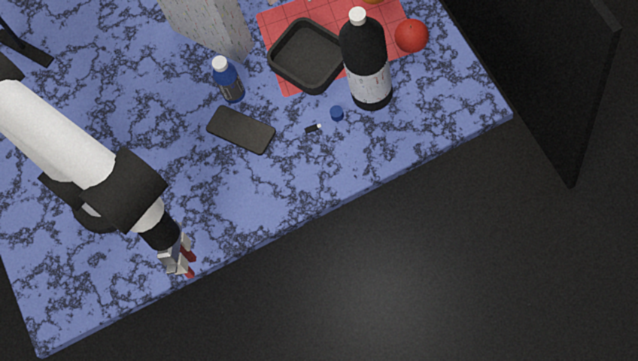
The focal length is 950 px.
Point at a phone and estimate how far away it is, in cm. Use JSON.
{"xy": [241, 130], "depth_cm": 199.7}
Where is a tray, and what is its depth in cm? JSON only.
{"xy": [307, 56], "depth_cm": 204.7}
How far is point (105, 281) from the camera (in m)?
1.921
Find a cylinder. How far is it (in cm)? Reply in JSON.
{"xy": [336, 113], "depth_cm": 196.6}
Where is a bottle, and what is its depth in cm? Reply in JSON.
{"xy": [366, 61], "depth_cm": 178.4}
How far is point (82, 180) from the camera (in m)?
1.524
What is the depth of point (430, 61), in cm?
200.6
